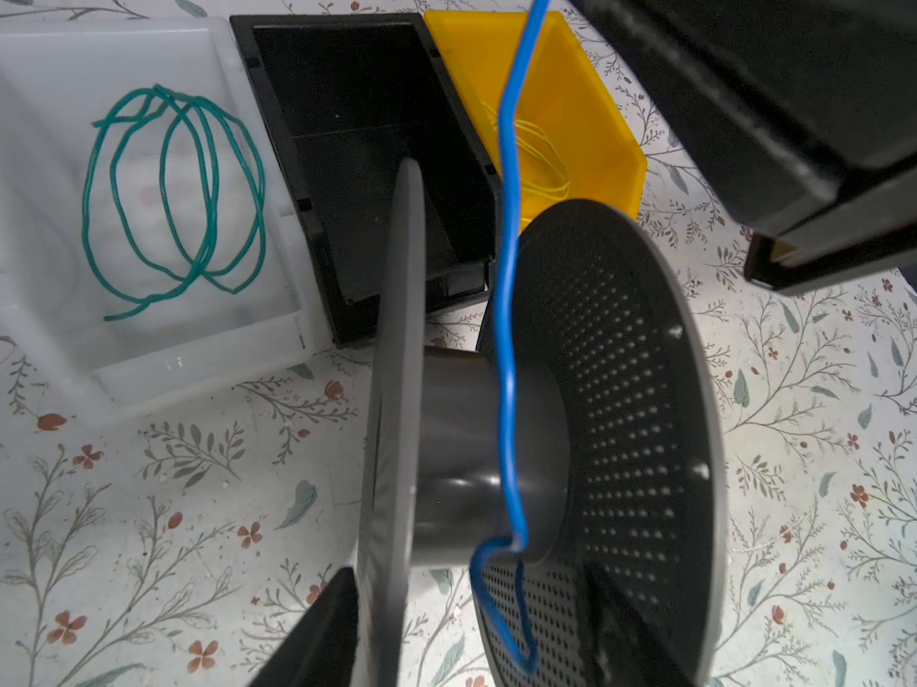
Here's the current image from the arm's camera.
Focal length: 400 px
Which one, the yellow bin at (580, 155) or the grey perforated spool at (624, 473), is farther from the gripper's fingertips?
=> the yellow bin
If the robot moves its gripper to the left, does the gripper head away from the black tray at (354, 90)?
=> no
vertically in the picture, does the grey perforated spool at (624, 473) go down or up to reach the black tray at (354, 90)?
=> up
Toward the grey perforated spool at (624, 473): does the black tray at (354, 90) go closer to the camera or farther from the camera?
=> closer
